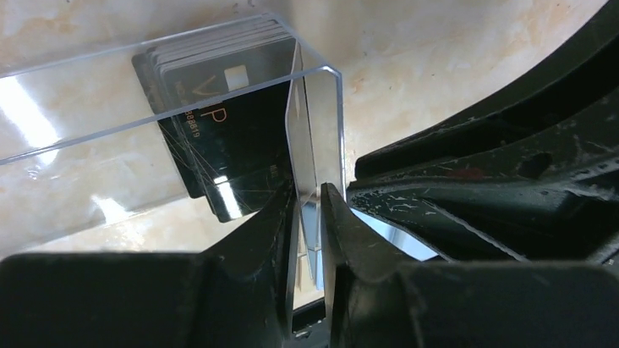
[INFO] sideways alignment to the black VIP credit card at pixel (225, 138) (centimeters): left: 3
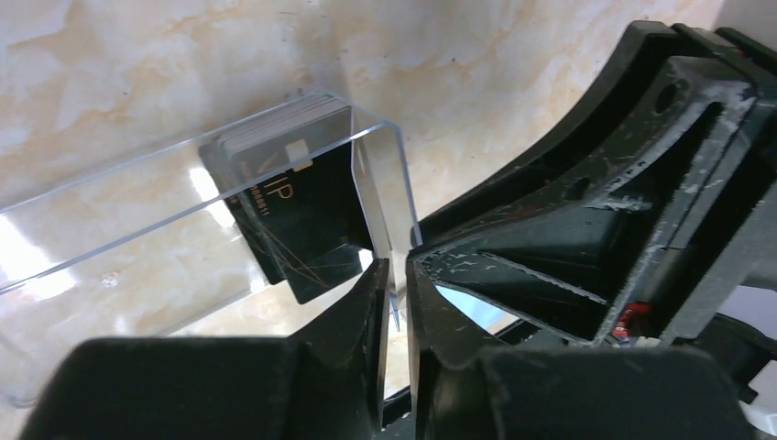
[INFO] sideways alignment to the black VIP credit card at pixel (298, 215) (centimeters): left: 4
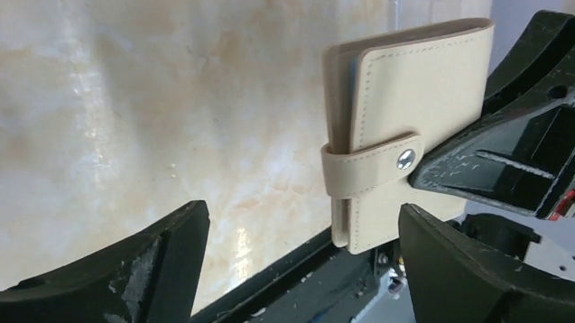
[INFO] sideways alignment to the card holder at pixel (404, 78) (centimeters): right: 4
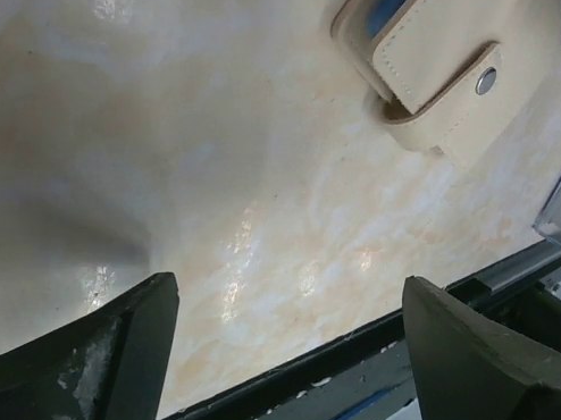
[INFO] sideways alignment to the card holder at pixel (474, 30) (centimeters): right: 6
